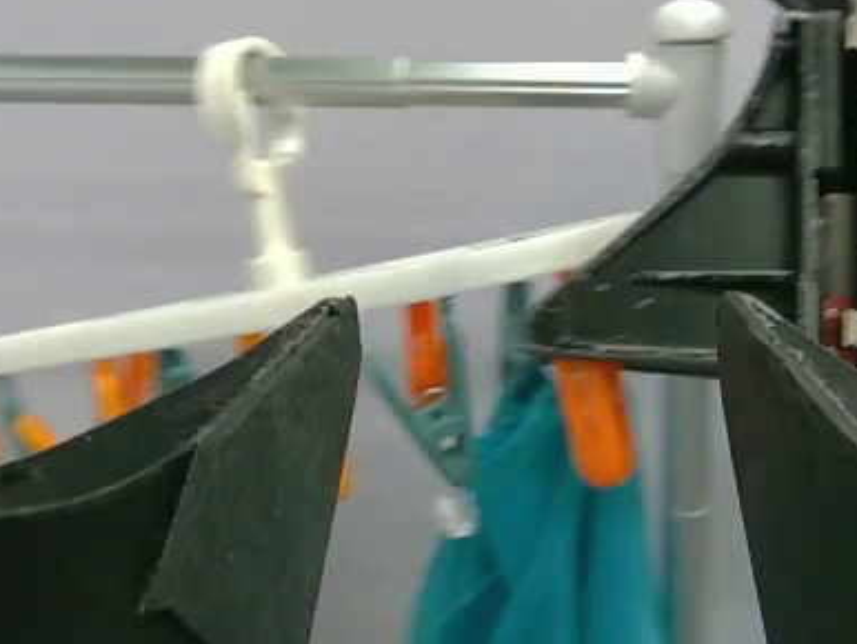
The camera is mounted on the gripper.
Please estimate how far the teal cloth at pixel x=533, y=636 lies ahead of the gripper tips along its pointing axis. Use cm.
0.7 cm.

